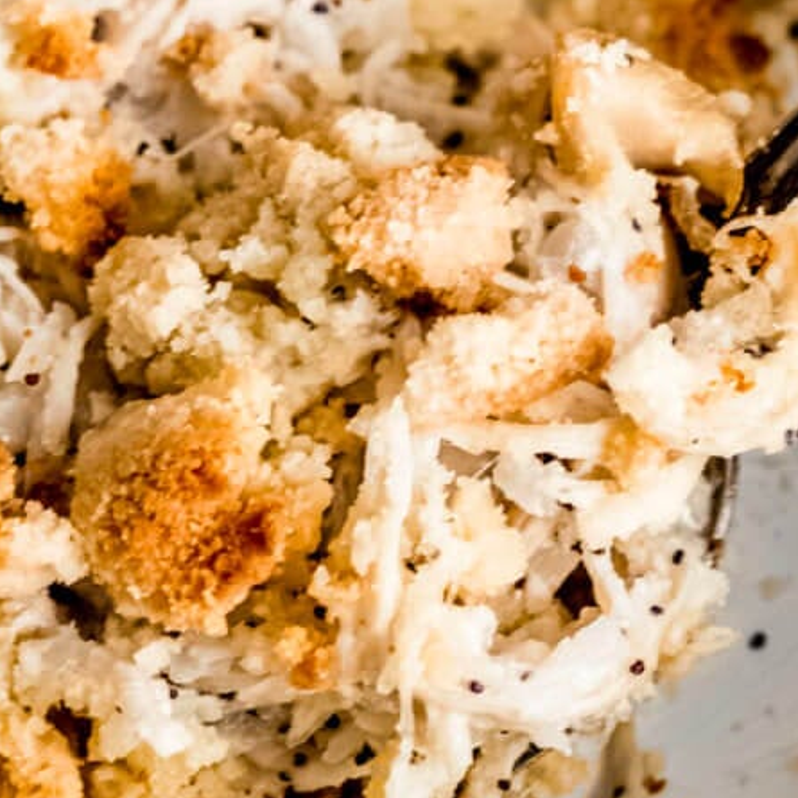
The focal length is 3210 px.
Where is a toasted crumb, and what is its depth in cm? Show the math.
Position in the image: (187, 504)
Edges: (156, 619), (226, 379)
Size in the image = sqrt((226 - 156)^2 + (619 - 379)^2) = 250 px
Real size ≈ 2.4 cm
Distance from the camera = focal length * real size / size in the image = 3210 * 2.4 / 250 = 30.8 cm
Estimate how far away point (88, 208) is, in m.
0.33
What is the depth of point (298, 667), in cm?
30.5
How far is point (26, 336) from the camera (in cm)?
32.2
